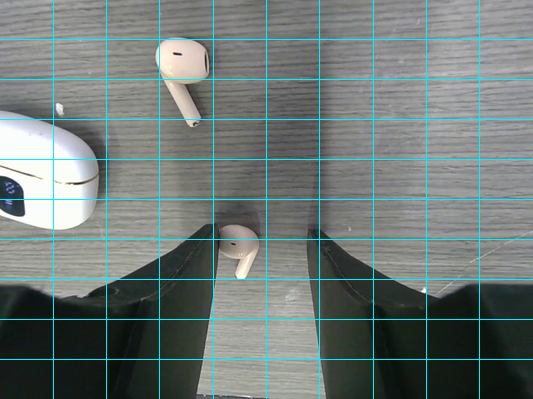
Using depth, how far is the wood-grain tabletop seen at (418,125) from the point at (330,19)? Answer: Approx. 51 mm
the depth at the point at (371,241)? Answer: Approx. 150 mm
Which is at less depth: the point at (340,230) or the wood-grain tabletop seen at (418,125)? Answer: The wood-grain tabletop seen at (418,125)
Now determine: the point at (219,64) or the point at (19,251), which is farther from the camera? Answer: The point at (19,251)
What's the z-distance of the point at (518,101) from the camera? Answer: Approx. 117 mm
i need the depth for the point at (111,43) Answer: Approx. 120 mm
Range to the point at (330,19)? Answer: Approx. 110 mm
